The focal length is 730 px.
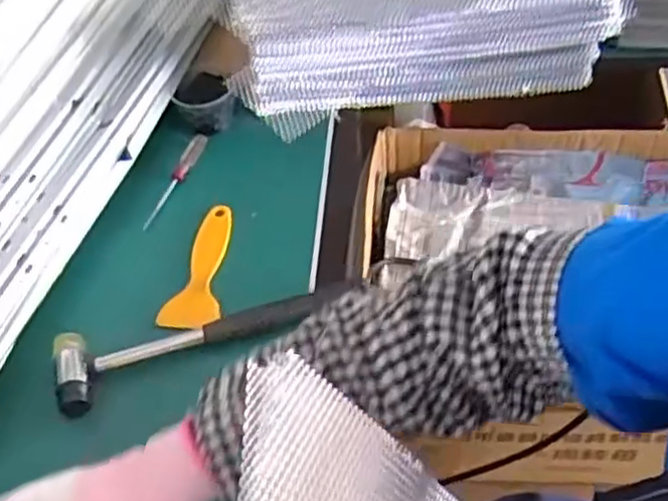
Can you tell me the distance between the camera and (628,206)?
0.85 metres

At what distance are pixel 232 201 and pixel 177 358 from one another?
0.20 metres

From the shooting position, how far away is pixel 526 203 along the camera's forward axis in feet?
2.77

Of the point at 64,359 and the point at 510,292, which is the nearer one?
the point at 510,292

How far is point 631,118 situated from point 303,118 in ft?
1.84

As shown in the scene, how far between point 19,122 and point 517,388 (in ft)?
1.50

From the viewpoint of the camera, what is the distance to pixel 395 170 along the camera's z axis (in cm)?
94.7

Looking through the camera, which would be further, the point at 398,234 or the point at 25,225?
the point at 398,234

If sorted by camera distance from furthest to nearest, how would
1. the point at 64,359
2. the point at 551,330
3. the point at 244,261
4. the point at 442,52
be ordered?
the point at 244,261
the point at 442,52
the point at 64,359
the point at 551,330

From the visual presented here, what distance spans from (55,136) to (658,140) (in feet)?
2.10

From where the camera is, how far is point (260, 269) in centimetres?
77.4

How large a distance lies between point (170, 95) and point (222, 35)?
0.248 feet

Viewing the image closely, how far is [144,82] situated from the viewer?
682 mm

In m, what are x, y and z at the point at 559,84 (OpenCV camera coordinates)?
(0.225, -0.166, 0.727)

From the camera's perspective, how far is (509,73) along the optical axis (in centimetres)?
71.5

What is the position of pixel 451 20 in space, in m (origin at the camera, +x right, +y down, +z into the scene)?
(0.105, -0.205, 0.650)

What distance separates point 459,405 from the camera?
42.0 centimetres

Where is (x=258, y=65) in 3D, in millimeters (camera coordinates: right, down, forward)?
(-72, -175, 688)

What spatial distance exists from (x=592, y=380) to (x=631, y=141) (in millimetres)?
557

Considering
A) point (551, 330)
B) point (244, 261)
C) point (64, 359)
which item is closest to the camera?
point (551, 330)

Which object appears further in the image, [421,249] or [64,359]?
[421,249]

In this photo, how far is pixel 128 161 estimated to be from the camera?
0.67 metres

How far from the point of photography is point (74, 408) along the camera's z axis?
535 mm
